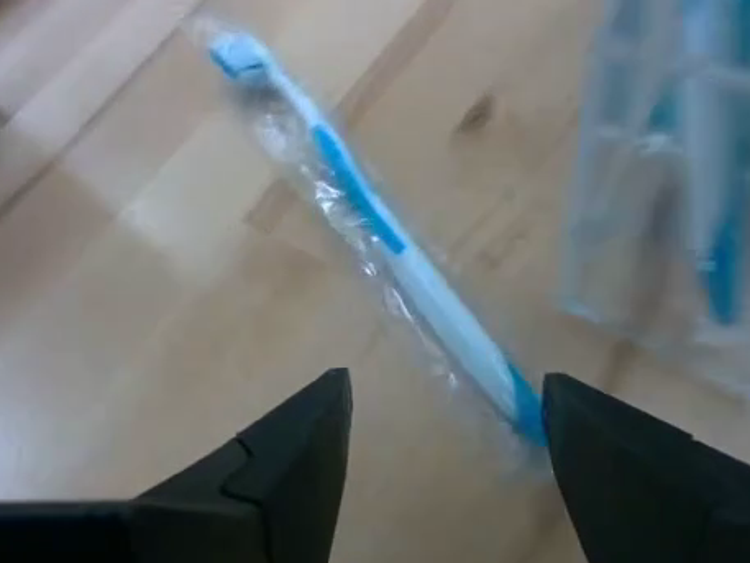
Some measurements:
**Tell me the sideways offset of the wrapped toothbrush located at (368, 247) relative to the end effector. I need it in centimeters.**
Around 1.9 centimeters left.

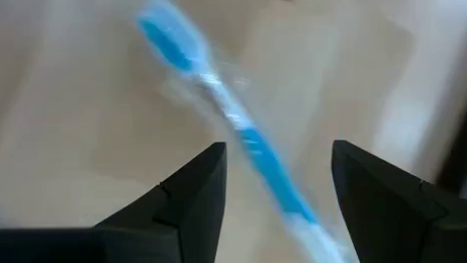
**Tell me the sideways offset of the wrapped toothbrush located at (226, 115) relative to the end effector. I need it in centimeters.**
Around 2.3 centimeters left.

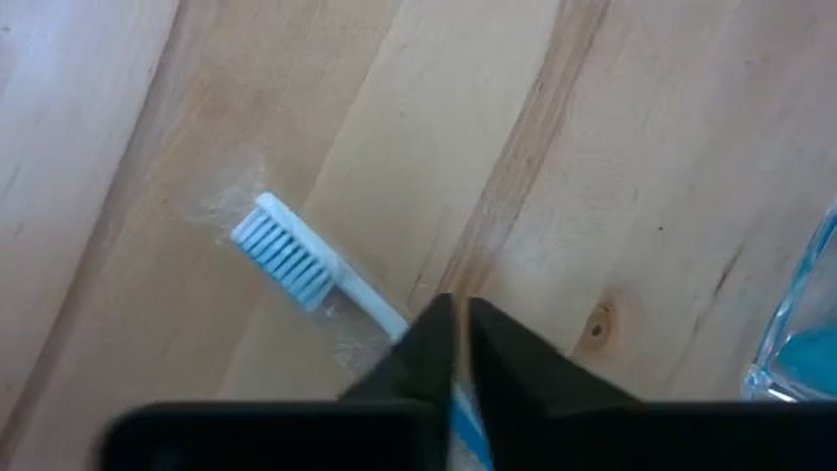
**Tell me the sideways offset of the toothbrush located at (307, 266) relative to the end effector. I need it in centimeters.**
Around 3.7 centimeters left.

